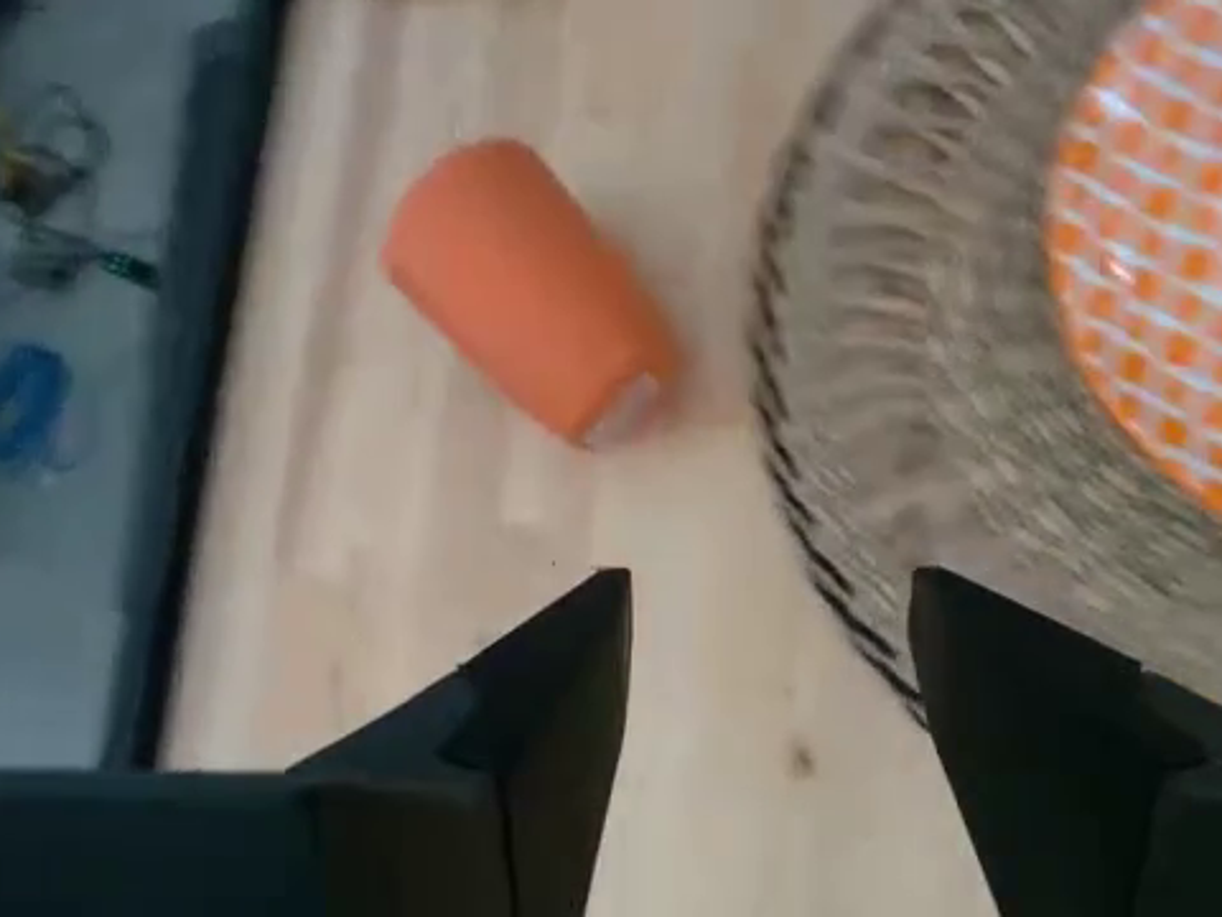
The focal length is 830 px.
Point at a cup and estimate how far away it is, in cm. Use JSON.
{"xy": [525, 289], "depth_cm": 28.7}
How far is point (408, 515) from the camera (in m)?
0.372
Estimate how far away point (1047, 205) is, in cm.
25.9
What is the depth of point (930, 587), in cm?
10.3
